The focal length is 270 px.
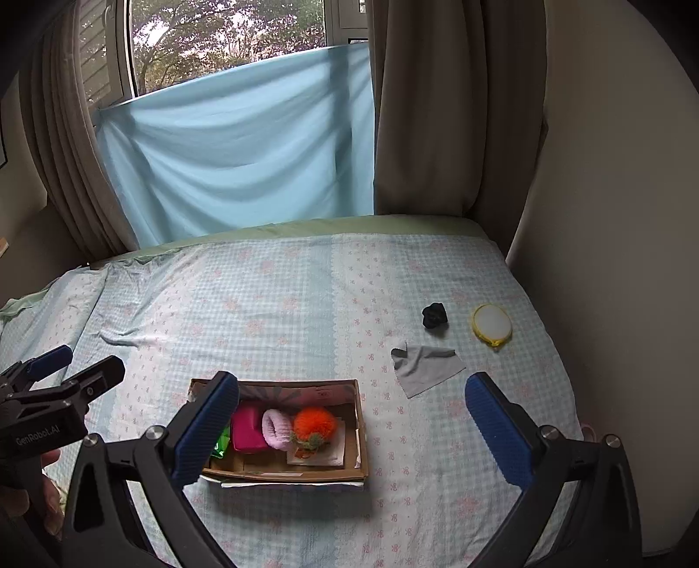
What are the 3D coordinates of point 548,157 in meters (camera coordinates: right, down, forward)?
(0.644, -0.456, 0.601)

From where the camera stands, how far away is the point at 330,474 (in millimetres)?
366

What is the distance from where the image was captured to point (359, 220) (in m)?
0.92

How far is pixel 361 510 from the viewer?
362 mm

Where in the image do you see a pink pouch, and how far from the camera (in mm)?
(248,428), 425 mm

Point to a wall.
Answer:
[612,219]

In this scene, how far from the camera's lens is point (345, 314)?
0.66 metres

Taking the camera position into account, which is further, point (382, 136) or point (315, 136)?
point (315, 136)

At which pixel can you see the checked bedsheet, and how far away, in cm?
(271, 306), 68.3 cm

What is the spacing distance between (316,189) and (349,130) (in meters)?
0.29

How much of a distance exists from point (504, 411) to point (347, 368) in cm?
50.3

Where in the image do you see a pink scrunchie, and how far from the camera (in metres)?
(276, 431), 0.423 metres

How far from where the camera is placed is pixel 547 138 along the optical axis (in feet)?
1.87

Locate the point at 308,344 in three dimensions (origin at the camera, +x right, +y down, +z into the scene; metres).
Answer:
(-0.097, 0.109, 0.606)

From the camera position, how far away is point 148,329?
63.9 cm

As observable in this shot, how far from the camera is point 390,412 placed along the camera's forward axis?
0.49m

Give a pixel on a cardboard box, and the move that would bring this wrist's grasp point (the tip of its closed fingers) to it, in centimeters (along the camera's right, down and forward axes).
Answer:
(361, 441), offset (1.6, 18.8, 24.5)

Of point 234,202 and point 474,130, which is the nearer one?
point 474,130

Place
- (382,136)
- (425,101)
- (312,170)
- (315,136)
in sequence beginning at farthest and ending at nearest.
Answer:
1. (312,170)
2. (315,136)
3. (382,136)
4. (425,101)

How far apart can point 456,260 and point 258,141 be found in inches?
33.79

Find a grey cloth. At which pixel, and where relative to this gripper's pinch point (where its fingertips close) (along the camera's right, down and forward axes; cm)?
(423, 365), offset (15.7, 11.1, 42.7)

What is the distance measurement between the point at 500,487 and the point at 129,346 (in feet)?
3.31

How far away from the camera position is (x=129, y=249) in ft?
3.23
